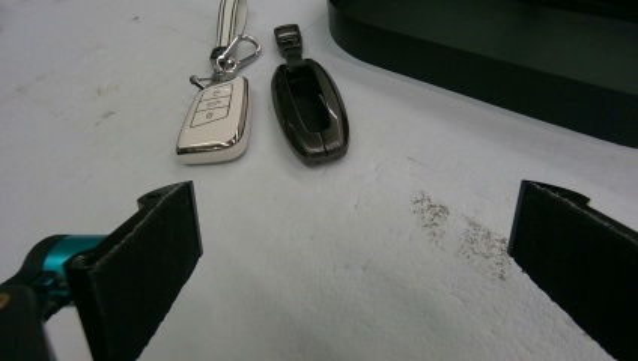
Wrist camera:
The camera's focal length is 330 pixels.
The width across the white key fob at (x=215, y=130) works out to 0.038 m.
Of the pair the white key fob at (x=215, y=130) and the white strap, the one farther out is the white strap.
